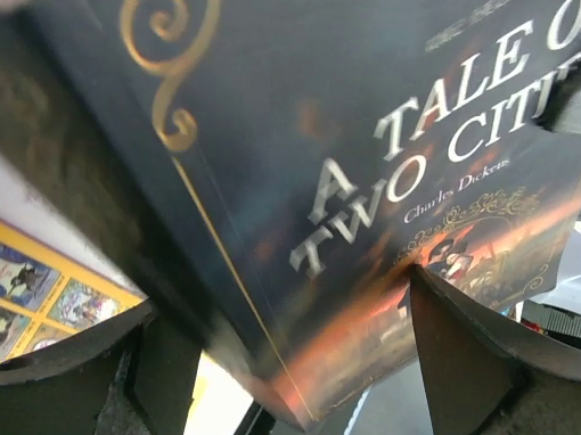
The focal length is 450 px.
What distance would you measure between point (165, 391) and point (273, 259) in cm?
4.3

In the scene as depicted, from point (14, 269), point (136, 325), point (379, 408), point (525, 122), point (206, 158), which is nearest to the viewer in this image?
point (206, 158)

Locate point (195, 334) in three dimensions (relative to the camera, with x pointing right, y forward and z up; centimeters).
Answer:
(-2.5, 11.9, -3.1)

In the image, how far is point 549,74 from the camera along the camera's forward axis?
0.109 metres

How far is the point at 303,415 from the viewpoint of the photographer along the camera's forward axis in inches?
6.65

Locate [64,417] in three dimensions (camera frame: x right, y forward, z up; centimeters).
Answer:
(-3.2, 6.5, -2.9)

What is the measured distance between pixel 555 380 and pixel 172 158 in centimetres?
6.3

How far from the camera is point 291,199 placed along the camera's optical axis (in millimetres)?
89

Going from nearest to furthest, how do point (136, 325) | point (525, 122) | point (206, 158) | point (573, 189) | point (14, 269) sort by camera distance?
1. point (206, 158)
2. point (136, 325)
3. point (525, 122)
4. point (573, 189)
5. point (14, 269)

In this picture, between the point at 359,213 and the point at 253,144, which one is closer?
the point at 253,144

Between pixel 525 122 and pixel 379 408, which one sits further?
pixel 379 408

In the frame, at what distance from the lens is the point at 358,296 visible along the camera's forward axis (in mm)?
130

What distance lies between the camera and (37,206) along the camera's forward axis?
210 mm

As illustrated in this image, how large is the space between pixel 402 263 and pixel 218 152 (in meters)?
0.078

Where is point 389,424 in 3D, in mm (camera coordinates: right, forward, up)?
(121, 538, -254)

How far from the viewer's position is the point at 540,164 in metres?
0.139

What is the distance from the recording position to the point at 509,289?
20.6 cm

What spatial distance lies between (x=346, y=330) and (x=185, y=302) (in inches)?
2.34

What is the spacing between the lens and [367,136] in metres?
0.090

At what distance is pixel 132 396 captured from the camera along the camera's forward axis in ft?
0.288

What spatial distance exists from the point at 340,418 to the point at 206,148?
0.430m

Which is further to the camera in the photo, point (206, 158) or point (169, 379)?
point (169, 379)

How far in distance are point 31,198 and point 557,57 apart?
0.696ft
